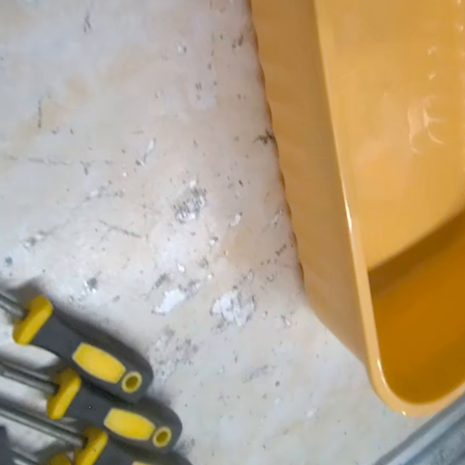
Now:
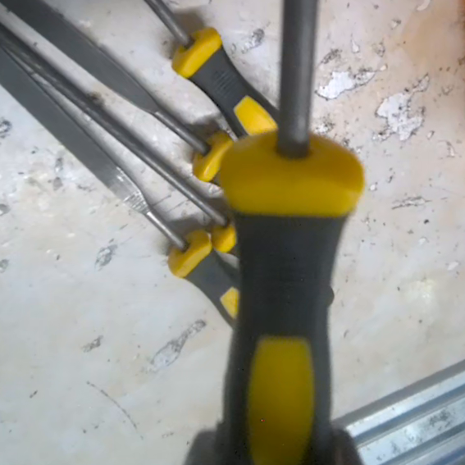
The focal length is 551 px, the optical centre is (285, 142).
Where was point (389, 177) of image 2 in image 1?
[235, 358]
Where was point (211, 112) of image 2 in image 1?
[55, 359]
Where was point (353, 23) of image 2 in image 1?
[175, 251]
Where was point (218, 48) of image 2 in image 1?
[51, 312]
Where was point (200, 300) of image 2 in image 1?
out of view
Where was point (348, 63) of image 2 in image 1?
[178, 281]
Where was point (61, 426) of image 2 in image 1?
out of view
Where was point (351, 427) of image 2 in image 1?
out of view
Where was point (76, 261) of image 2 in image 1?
out of view
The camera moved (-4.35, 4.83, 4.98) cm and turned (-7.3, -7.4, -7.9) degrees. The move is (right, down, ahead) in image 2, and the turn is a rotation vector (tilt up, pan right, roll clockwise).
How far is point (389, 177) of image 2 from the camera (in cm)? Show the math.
Match in image 1: (235, 358)
Lens distortion: small, but non-square pixels can throw off triangulation
Depth ≈ 22.9 cm
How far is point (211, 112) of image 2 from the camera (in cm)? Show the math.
Match in image 1: (55, 359)
Lens distortion: small, but non-square pixels can throw off triangulation
Depth ≈ 18.5 cm
